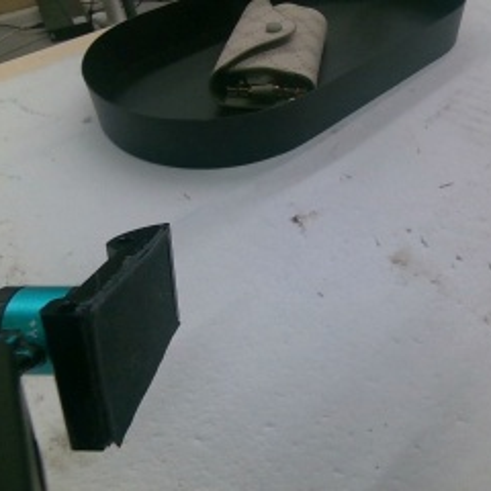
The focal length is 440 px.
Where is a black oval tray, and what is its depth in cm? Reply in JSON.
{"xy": [150, 60], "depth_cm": 30.4}
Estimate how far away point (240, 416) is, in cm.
14.5
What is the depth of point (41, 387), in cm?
14.8
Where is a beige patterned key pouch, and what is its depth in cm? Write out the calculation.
Pixel: (266, 68)
Edge pixels: (225, 49), (317, 66)
Size in the image = sqrt((317 - 225)**2 + (66 - 49)**2) = 94 px
True size ~ 5.7 cm
Distance from the camera = focal length * true size / size in the image = 440 * 5.7 / 94 = 26.7 cm
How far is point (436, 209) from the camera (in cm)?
21.2
